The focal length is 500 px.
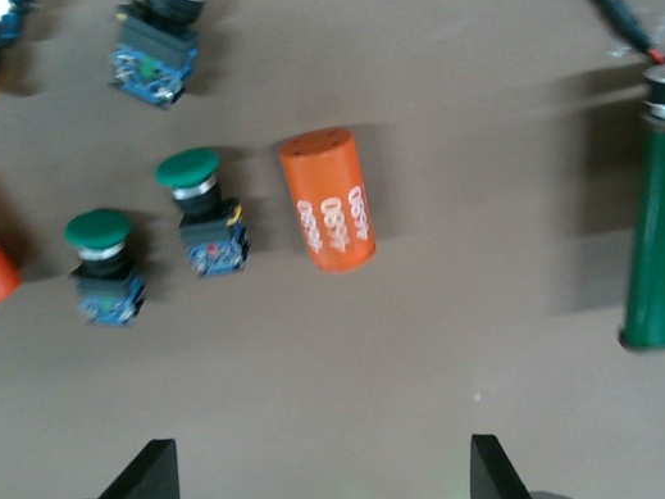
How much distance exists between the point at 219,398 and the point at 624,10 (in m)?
0.41

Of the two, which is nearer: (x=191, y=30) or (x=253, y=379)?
(x=191, y=30)

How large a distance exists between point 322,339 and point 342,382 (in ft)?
0.17

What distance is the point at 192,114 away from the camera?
1.024 feet

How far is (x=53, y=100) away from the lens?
309mm

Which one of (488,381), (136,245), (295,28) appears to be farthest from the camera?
(488,381)

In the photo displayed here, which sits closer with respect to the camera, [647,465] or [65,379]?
[65,379]

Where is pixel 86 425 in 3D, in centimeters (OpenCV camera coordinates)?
(-22.5, 16.1, 46.1)

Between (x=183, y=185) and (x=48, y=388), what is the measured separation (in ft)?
0.85

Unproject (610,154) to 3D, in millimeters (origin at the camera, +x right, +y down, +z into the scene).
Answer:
(182, -62, 315)

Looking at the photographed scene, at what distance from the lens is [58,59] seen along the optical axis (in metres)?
0.30

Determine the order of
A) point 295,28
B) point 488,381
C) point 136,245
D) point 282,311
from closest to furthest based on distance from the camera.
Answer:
point 295,28, point 136,245, point 282,311, point 488,381

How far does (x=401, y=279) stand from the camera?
37.1 cm

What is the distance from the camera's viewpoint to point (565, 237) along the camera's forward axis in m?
0.35

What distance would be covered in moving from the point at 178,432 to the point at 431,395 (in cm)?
23.7

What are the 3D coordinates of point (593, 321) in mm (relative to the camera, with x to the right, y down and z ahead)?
(212, 58, 390)

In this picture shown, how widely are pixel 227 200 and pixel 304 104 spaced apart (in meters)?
0.08

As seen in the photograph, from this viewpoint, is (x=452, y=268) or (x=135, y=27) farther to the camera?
(x=452, y=268)

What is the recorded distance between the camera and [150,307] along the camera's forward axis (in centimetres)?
39.1

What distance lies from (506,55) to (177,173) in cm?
20.6

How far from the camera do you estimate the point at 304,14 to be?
27.9cm

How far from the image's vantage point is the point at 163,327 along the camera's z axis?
0.40m

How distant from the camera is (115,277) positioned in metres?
0.35
